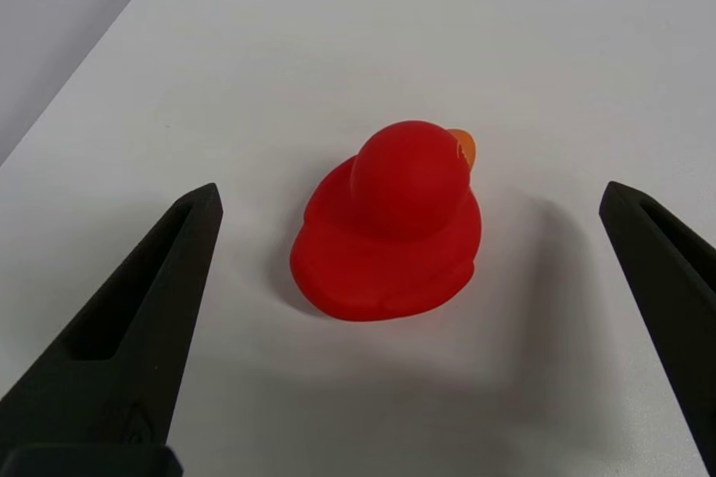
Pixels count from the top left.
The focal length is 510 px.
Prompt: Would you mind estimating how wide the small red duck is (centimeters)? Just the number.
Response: 4.5

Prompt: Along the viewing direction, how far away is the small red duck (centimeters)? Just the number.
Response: 12.0

